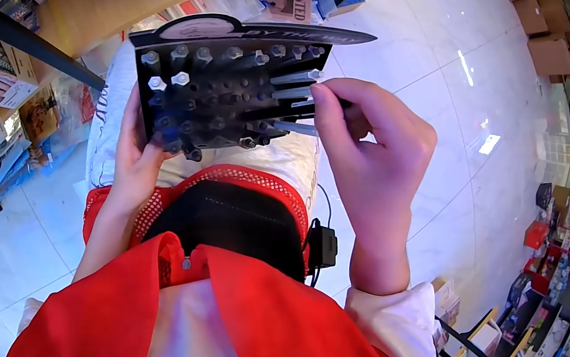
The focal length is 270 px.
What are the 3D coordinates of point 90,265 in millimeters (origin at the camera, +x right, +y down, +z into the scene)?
(-233, 108, 252)

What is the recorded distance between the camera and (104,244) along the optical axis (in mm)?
257

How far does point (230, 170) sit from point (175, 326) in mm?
246

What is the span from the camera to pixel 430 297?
0.889 feet

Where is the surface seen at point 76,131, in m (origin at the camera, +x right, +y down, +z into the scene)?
(-0.660, -0.164, 0.668)

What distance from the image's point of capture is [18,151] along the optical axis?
1.729 feet

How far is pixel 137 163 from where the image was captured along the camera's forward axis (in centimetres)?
24.2

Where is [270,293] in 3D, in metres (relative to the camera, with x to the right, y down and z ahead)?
(-0.010, 0.105, 0.232)

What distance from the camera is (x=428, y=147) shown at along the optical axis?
133 millimetres

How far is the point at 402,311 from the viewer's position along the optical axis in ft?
0.804

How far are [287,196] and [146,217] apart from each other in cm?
21.9

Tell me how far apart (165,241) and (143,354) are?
0.124 meters

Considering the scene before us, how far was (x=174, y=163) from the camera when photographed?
1.294 feet

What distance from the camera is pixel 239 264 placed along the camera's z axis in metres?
0.242

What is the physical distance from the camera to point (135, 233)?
0.333 meters
